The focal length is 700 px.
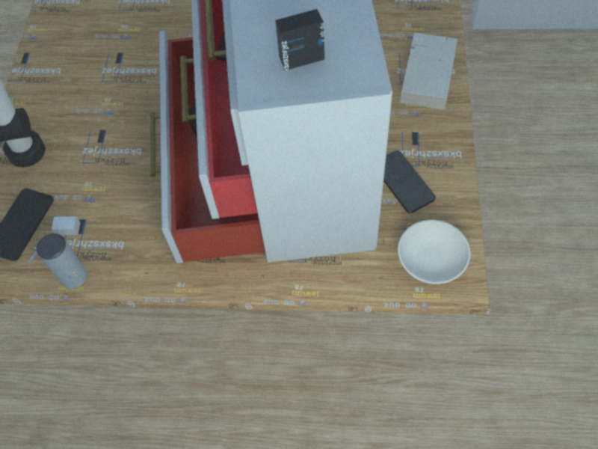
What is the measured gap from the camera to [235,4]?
1.072 metres

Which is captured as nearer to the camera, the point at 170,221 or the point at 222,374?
the point at 170,221

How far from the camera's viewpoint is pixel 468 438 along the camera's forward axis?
2.016 m

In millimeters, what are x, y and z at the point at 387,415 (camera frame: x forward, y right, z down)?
(2060, 259, 559)

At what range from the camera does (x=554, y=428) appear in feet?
6.624

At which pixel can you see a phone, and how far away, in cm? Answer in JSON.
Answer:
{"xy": [406, 183], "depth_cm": 143.3}

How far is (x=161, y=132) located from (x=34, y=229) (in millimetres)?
337

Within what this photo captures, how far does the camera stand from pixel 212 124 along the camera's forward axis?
1234 millimetres

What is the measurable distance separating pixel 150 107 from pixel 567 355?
142.7 centimetres

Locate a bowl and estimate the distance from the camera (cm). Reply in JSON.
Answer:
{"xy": [433, 251], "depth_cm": 135.9}

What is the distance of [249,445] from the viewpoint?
2.037 metres

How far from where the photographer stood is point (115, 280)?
1366 millimetres

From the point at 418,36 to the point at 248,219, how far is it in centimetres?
58.5

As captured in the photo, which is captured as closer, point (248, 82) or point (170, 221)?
point (248, 82)

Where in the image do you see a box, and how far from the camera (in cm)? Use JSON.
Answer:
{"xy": [428, 71], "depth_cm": 153.6}

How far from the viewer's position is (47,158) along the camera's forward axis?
1.520m

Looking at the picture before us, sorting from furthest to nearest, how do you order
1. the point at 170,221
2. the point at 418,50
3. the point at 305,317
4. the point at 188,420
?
1. the point at 305,317
2. the point at 188,420
3. the point at 418,50
4. the point at 170,221

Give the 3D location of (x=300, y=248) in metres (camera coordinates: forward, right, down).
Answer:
(1.335, 0.002, 0.046)

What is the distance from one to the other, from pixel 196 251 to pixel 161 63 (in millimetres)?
405

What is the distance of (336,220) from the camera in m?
1.256
